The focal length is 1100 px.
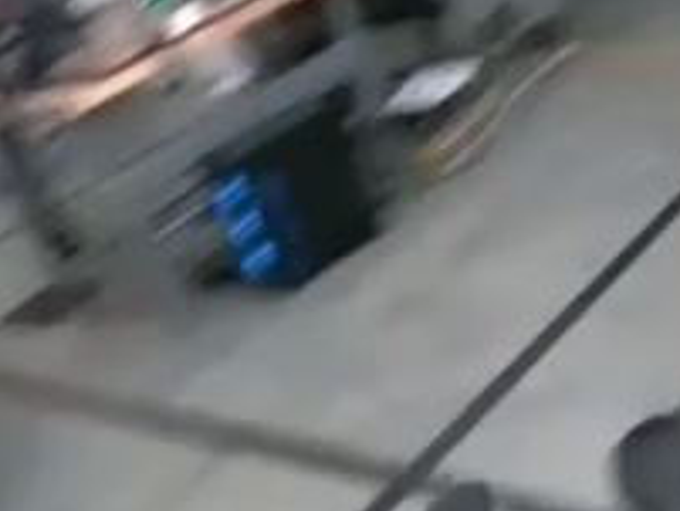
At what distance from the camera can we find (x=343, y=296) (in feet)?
11.440

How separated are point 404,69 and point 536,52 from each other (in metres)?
0.609

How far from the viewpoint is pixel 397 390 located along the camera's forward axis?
283.3 cm

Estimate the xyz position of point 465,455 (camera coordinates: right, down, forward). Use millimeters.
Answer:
(289, 457, 2465)

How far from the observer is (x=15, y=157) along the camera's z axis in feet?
12.466

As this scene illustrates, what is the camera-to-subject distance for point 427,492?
2400mm

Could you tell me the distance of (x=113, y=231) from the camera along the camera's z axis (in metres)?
3.712

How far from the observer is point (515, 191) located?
3.741 meters

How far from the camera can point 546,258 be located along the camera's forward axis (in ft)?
10.530

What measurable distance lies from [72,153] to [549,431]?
1826 millimetres

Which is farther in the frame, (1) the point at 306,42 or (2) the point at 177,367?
(1) the point at 306,42

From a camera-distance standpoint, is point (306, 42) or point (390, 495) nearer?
point (390, 495)

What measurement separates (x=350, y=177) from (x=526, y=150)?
72.5 centimetres

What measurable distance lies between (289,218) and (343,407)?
96.0 centimetres

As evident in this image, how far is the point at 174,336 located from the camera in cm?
369.0

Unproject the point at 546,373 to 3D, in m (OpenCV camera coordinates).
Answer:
(0.512, 0.293, 2.653)

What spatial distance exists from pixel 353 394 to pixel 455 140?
5.378ft

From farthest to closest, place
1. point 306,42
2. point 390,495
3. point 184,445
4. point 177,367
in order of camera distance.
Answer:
point 306,42 → point 177,367 → point 184,445 → point 390,495

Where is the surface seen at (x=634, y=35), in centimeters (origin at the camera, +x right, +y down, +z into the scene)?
(131.4, -97.3, 482.7)

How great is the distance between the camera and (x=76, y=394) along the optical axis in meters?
3.583

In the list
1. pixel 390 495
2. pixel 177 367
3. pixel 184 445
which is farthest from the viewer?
pixel 177 367

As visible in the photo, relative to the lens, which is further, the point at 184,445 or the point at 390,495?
the point at 184,445

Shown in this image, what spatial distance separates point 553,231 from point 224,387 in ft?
3.603
